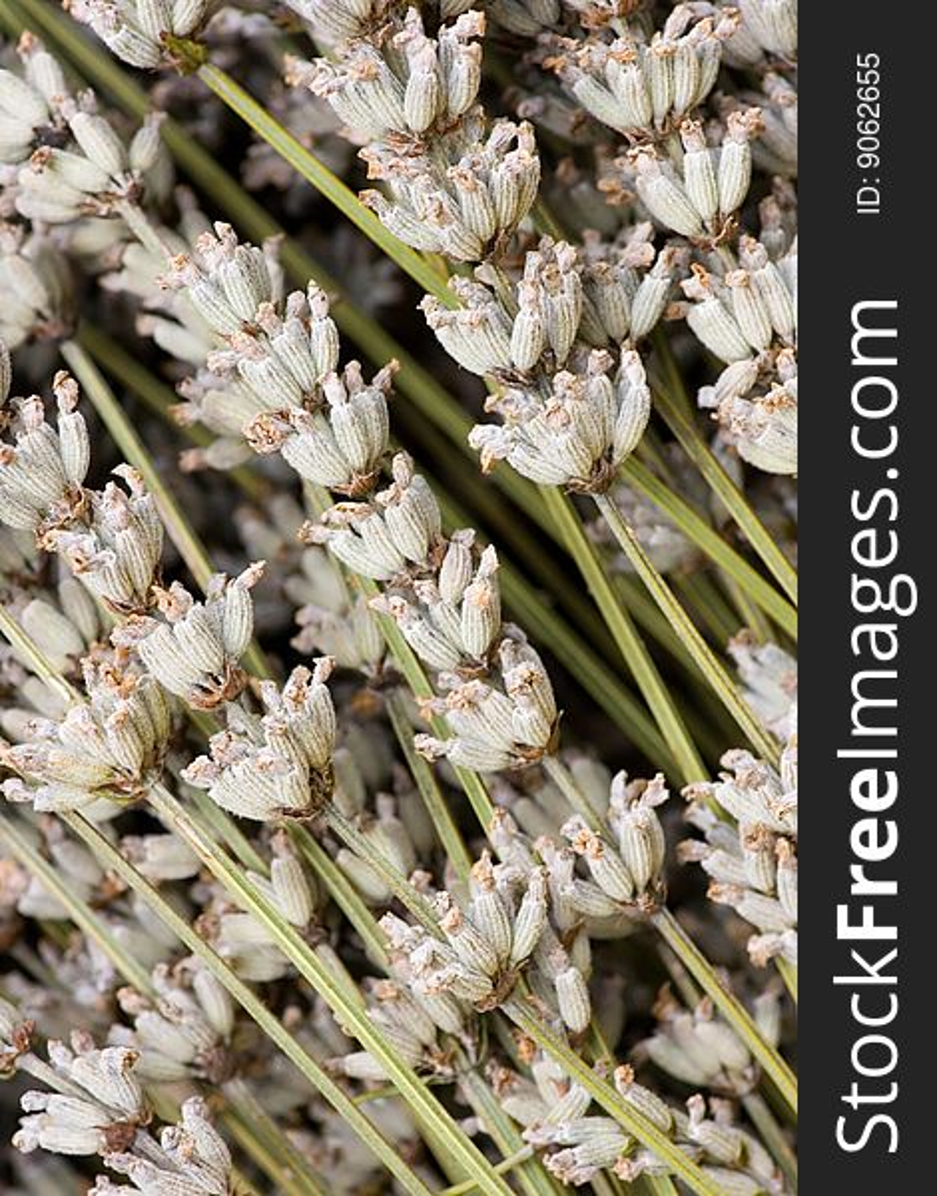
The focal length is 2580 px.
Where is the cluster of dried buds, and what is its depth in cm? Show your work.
Position in the image: (752, 848)
Opposite edges: (740, 752), (766, 961)
Apparent size = sqrt((766 - 740)^2 + (961 - 752)^2) = 211 px
Actual size: about 1.3 cm
Distance = focal length * actual size / apparent size = 2580 * 1.3 / 211 = 15.9 cm
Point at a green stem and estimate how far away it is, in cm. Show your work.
Position in the image: (148, 477)
Opposite edges: (68, 341), (268, 676)
Apparent size = sqrt((268 - 68)^2 + (676 - 341)^2) = 390 px
Actual size: about 2.7 cm
Distance = focal length * actual size / apparent size = 2580 * 2.7 / 390 = 17.9 cm
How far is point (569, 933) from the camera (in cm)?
16.5
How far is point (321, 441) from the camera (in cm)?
15.8
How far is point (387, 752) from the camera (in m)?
0.182
